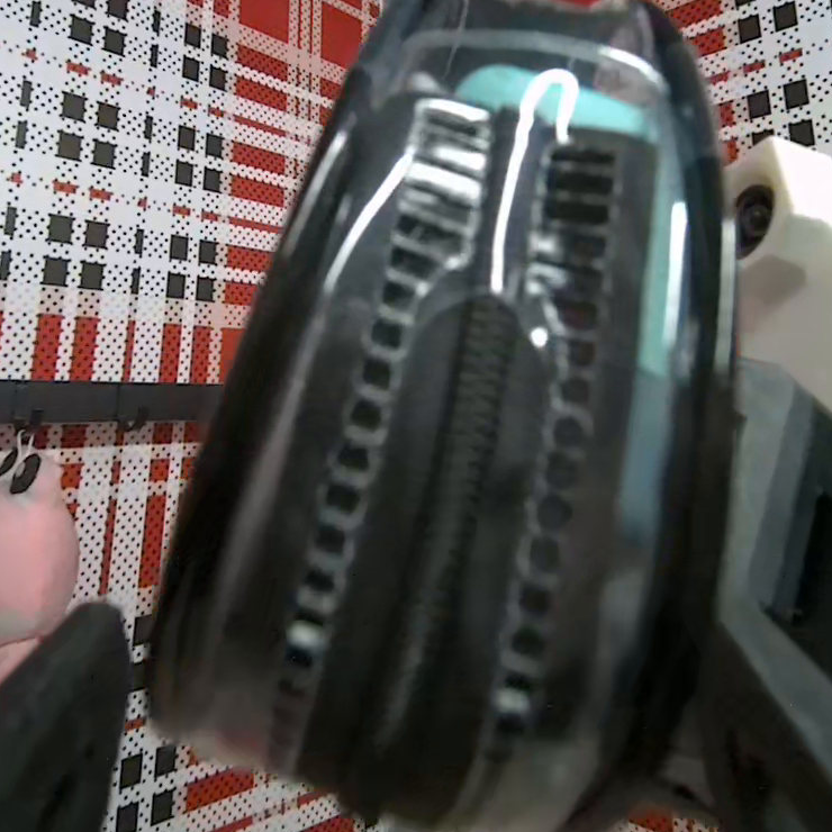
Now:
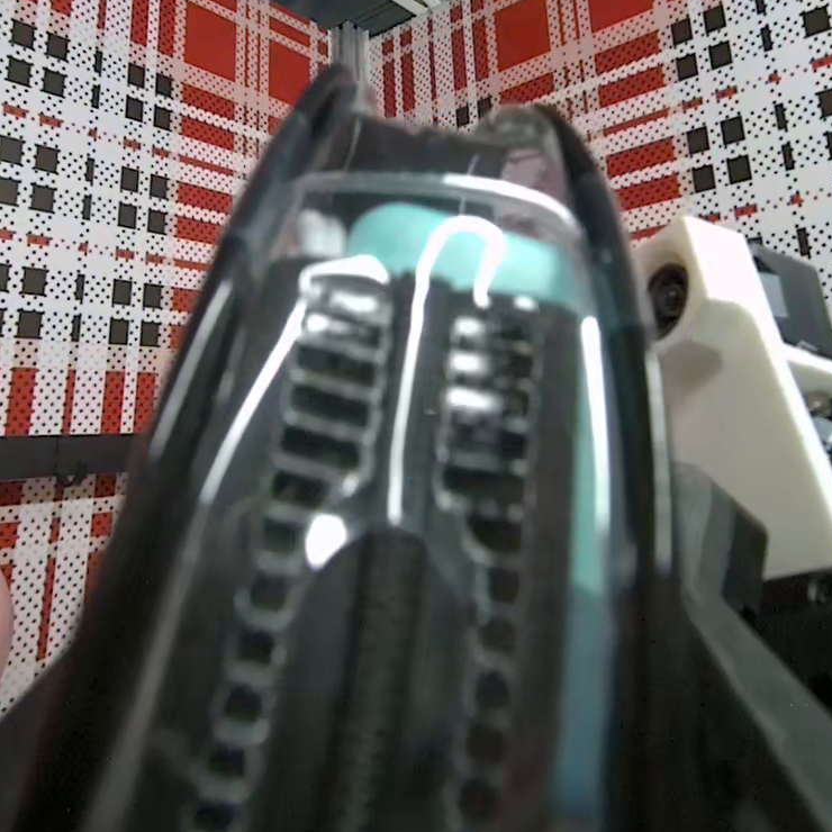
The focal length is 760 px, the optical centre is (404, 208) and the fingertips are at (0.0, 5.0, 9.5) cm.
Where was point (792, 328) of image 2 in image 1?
out of view
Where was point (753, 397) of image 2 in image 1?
out of view
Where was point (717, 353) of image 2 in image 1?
[801, 269]
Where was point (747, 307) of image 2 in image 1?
out of view
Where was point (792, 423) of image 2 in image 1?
out of view
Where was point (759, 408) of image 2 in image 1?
out of view
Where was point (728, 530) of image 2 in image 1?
[808, 425]
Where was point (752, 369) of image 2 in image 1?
out of view
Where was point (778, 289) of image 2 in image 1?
out of view
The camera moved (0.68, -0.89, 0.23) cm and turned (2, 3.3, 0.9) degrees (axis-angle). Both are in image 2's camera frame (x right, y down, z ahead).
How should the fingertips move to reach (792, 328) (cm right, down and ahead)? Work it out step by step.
In image 1: out of view, so can't triangulate
Depth: about 18.6 cm
Right of the camera = (x - centre x) * depth / focal length = (792 - 404) * 18.6 / 760 = 9.5 cm
Down from the camera = (y - centre y) * depth / focal length = (328 - 208) * 18.6 / 760 = 2.9 cm
From the fingertips = (right, down, depth) - fingertips = (9.5, 2.9, 18.6) - (0.0, 5.0, 9.5) = (9.5, -2.1, 9.1) cm
Is that point where the fingertips would close? no
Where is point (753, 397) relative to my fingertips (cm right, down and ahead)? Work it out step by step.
In image 1: out of view, so can't triangulate
Depth: about 17.1 cm
Right of the camera: about 7.8 cm
Down from the camera: about 4.0 cm
From the fingertips = (right, down, depth) - fingertips = (7.8, 4.0, 17.1) - (0.0, 5.0, 9.5) = (7.8, -1.0, 7.6) cm
Is that point where the fingertips would close? no
